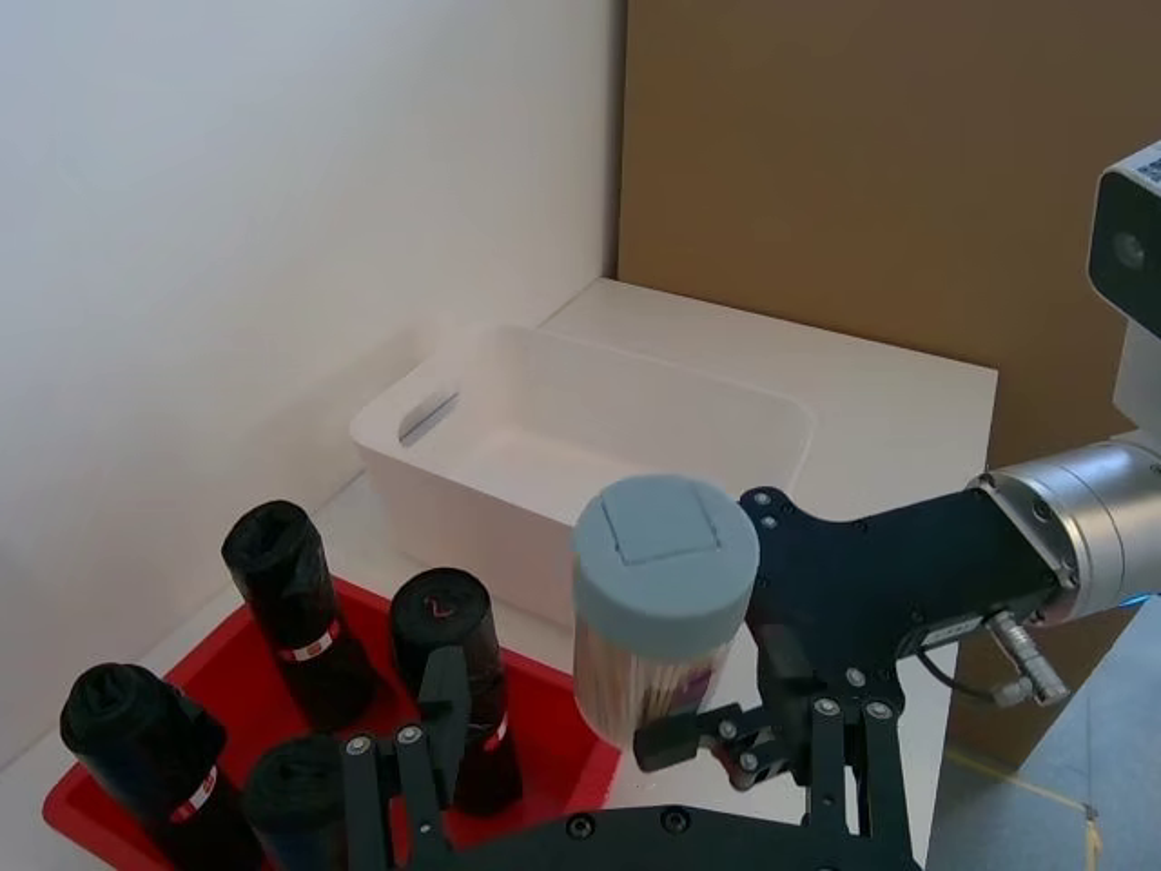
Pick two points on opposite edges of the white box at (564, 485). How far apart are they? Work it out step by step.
True size: about 22.2 cm
Edge pixels: (529, 610), (605, 347)
Apparent size = sqrt((605 - 529)^2 + (610 - 347)^2) = 274 px
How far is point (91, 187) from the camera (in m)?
0.379
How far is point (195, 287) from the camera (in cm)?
44.9
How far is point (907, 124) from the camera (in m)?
0.714
